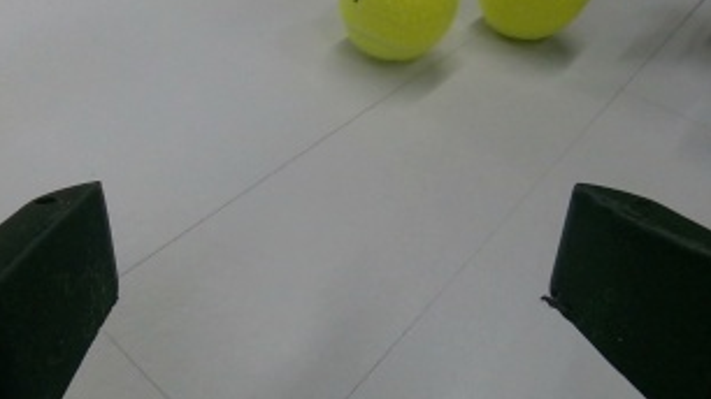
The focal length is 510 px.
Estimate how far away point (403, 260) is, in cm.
20.3
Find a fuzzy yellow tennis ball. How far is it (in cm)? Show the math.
Position in the image: (398, 5)
Edges: (342, 16), (454, 16)
Apparent size = 454 − 342 = 112 px
Physical size ≈ 6.0 cm
Depth = focal length × physical size ÷ apparent size = 510 × 6.0 ÷ 112 = 27.3 cm
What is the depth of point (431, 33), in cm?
27.0
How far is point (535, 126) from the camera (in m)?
0.269
